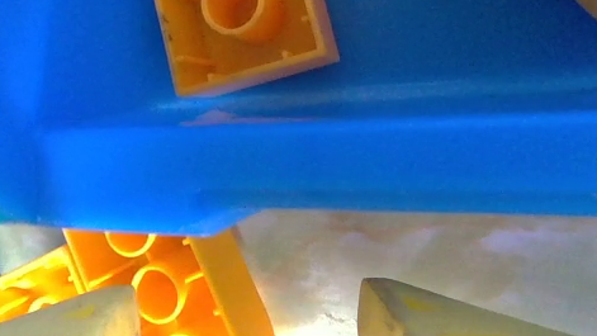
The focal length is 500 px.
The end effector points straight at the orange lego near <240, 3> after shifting 0.1 inches left and 1.9 inches up.
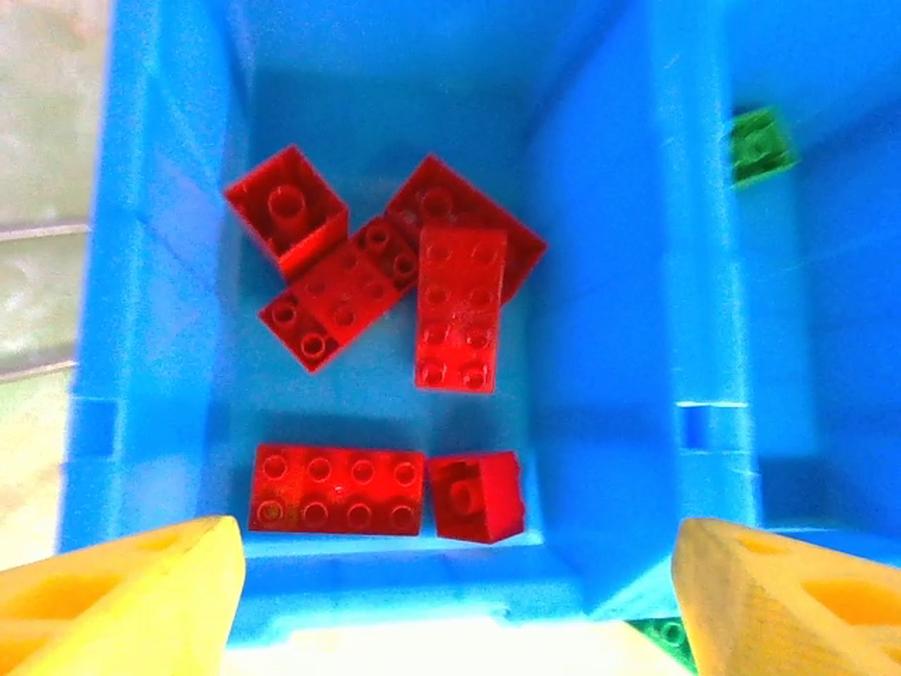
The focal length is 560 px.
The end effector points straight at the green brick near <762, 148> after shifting 5.8 inches right and 0.9 inches up.
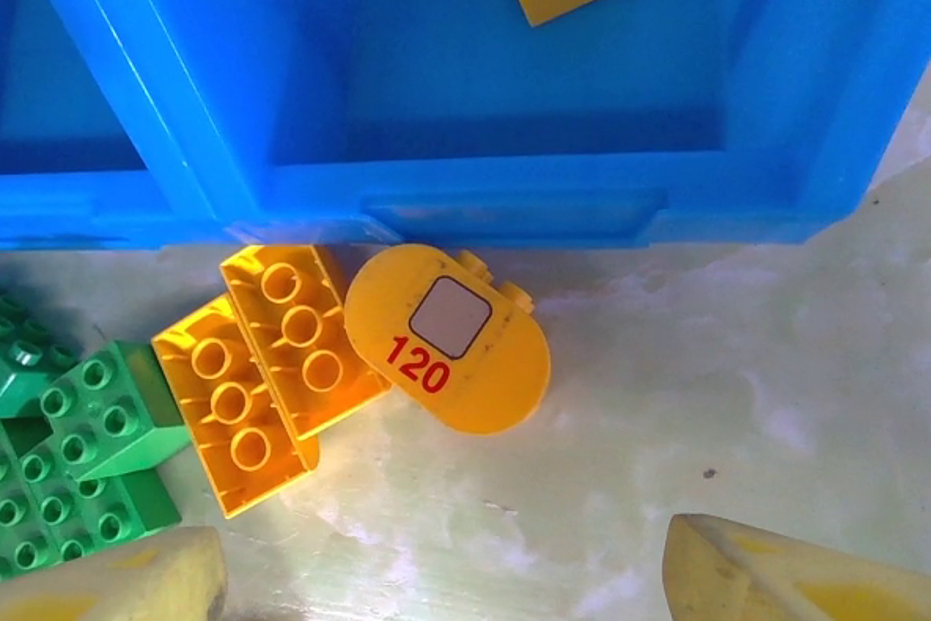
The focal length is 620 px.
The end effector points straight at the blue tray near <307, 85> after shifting 1.6 inches left and 2.2 inches up.
